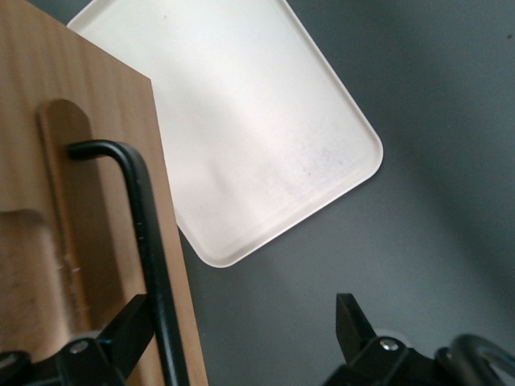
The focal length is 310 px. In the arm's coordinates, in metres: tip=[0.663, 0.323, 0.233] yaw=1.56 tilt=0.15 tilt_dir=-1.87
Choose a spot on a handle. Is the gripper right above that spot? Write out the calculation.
Handle: pixel (149, 241)
Where the gripper would land: (281, 217)
Gap right in the image ≈ -0.037 m
Gap up in the image ≈ 0.034 m (measured in the arm's xy plane; from this camera angle, the point appears below the landing spot)
Image right, in the arm's axes = (cos(yaw), sin(yaw)) = (cos(1.56), sin(1.56)) = (0.011, 1.000)
Image up, in the arm's axes = (-sin(yaw), cos(yaw)) = (-1.000, 0.011)
Move = gap right * image right + gap up * image up = -0.037 * (0.011, 1.000) + 0.034 * (-1.000, 0.011) = (-0.034, -0.037) m
Goal = tip + move = (0.663, 0.323) + (-0.034, -0.037) = (0.629, 0.286) m
Distance to move = sqrt((-0.034)^2 + (-0.037)^2) = 0.050 m
Lined up (within 0.02 m)? 0.050 >= 0.02, so no
